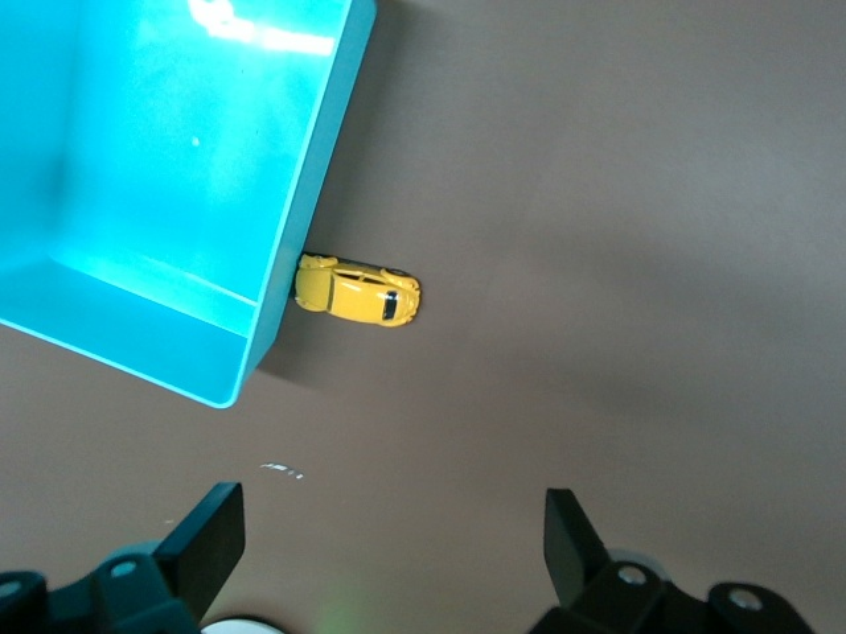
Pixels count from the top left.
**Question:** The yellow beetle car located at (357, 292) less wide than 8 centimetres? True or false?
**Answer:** true

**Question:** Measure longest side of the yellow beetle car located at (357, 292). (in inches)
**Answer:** around 4.2 inches

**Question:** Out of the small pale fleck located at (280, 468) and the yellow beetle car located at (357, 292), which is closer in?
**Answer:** the yellow beetle car

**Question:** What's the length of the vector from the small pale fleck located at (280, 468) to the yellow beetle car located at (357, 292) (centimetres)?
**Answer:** around 22.3 centimetres

